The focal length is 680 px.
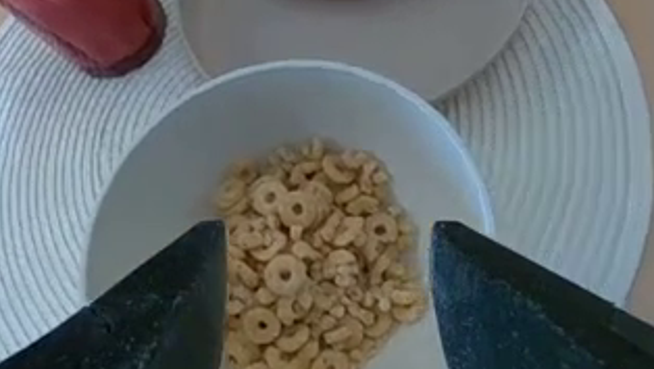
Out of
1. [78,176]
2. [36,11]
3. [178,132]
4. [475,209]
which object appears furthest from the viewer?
[78,176]

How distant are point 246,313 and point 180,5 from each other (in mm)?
180

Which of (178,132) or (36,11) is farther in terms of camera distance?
(36,11)

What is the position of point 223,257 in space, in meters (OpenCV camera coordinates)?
(-0.015, 0.010, 0.098)

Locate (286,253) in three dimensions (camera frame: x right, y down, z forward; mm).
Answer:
(-17, 28, 278)

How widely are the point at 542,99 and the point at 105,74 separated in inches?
9.06

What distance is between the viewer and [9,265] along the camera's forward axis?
339mm

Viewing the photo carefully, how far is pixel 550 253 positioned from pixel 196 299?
0.780 ft

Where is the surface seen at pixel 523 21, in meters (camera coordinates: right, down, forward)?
(0.096, -0.080, 0.336)

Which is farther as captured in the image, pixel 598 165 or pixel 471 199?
pixel 598 165

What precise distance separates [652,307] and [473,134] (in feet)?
0.330

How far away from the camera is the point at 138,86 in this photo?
14.44 inches

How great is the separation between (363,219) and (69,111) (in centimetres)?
18.9

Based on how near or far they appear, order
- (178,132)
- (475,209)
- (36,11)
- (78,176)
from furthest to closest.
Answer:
(78,176) → (36,11) → (178,132) → (475,209)

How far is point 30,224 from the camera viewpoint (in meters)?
0.346

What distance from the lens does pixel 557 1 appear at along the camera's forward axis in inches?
13.28

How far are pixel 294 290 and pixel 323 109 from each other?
7.4 centimetres

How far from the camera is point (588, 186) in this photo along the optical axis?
0.299 m

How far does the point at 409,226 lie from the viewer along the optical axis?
283 millimetres

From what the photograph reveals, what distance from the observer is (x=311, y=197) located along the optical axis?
0.925ft

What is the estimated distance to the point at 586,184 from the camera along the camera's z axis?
0.300m

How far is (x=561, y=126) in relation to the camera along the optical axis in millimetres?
312

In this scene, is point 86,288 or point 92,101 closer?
point 86,288
